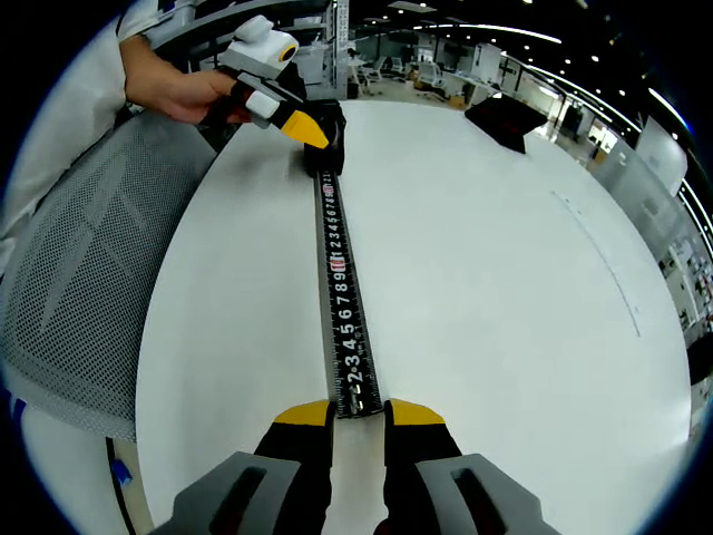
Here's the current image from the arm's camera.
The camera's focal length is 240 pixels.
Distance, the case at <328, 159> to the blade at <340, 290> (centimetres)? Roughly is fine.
Estimated: 16 centimetres.

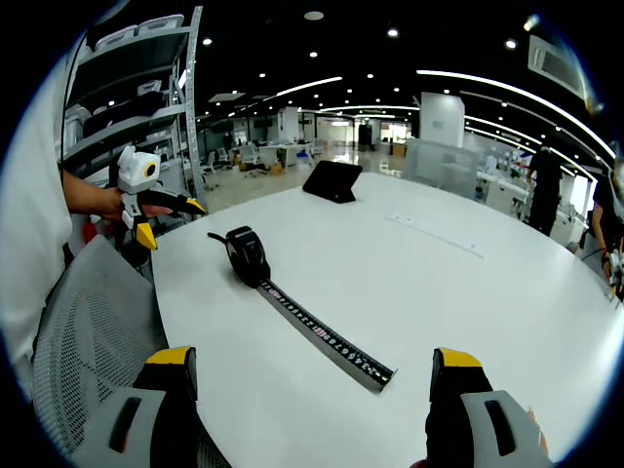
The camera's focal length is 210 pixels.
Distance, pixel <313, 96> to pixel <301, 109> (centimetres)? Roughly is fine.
Estimated: 57 centimetres.

